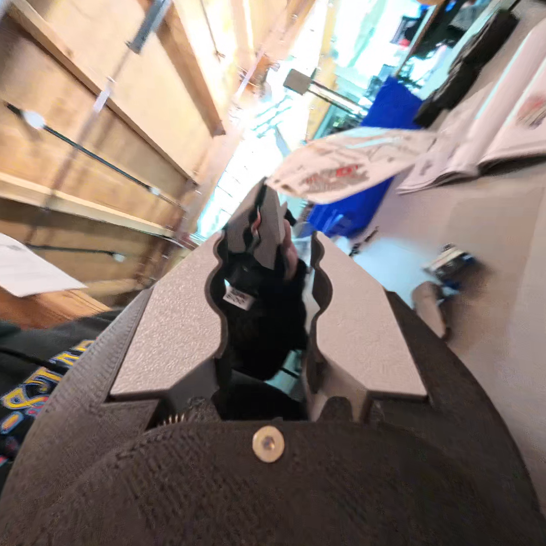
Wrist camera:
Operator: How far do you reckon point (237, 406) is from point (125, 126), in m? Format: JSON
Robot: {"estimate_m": 4.10}
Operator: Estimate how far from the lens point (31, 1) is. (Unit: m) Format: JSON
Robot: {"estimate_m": 1.92}
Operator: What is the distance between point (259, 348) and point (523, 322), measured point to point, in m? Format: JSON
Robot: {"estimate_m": 0.31}
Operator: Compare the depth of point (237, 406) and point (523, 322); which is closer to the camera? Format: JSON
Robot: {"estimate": "point (523, 322)"}
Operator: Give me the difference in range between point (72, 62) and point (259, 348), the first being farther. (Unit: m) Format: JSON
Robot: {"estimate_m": 1.72}
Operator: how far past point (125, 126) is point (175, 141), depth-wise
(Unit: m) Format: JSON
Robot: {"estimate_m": 1.13}
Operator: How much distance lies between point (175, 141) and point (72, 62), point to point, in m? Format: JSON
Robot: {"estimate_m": 2.42}
